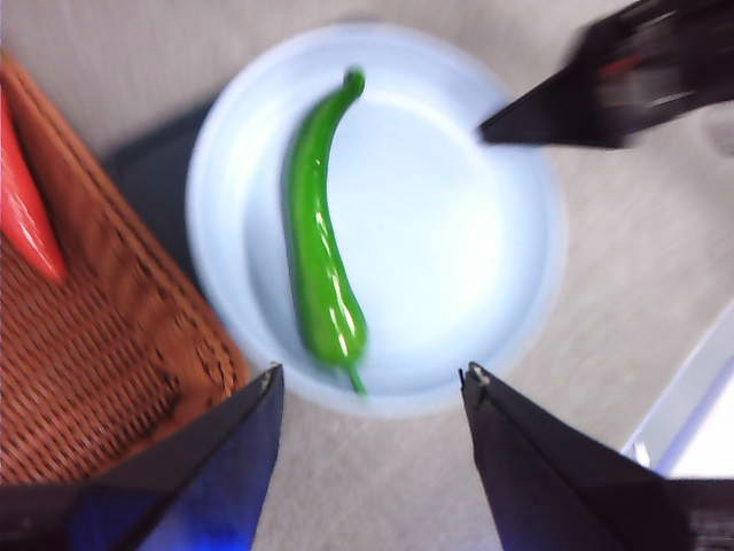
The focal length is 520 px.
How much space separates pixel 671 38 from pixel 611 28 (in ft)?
0.090

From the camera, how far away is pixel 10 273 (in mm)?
329

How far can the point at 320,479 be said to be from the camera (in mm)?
338

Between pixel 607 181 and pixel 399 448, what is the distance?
0.304 meters

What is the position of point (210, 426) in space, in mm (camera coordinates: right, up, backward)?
(-30, -28, -96)

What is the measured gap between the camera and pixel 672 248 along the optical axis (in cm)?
46.3

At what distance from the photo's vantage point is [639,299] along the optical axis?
17.21 inches

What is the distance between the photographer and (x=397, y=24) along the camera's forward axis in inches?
19.10

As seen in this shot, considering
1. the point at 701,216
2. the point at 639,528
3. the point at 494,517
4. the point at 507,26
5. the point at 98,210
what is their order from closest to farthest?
the point at 639,528, the point at 494,517, the point at 98,210, the point at 701,216, the point at 507,26

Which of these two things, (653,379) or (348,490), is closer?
(348,490)

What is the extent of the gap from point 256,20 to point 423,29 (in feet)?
0.503

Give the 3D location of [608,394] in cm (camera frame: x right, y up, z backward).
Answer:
(17.8, -9.0, -40.0)

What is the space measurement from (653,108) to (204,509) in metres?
0.261

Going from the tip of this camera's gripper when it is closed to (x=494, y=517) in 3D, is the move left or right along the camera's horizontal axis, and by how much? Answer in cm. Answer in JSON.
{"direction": "right", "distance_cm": 2.4}

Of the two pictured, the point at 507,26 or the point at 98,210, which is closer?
the point at 98,210

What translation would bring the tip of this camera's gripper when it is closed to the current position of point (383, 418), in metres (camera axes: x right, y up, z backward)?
(0.004, -0.068, -0.235)

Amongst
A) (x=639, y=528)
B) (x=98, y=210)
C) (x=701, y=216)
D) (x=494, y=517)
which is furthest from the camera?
(x=701, y=216)

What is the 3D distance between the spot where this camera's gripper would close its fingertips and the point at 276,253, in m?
0.212

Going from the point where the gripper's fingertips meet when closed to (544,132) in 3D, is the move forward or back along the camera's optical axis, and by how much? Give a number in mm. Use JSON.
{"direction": "forward", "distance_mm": 166}

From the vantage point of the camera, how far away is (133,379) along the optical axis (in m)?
0.323

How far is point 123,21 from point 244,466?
1.472ft

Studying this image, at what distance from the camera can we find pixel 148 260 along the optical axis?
297 mm

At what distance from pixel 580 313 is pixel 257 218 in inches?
10.44

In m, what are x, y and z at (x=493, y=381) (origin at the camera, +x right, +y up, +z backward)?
(0.027, -0.024, -0.118)

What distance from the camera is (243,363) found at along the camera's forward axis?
0.966ft

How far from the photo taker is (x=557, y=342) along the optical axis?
40.5 cm
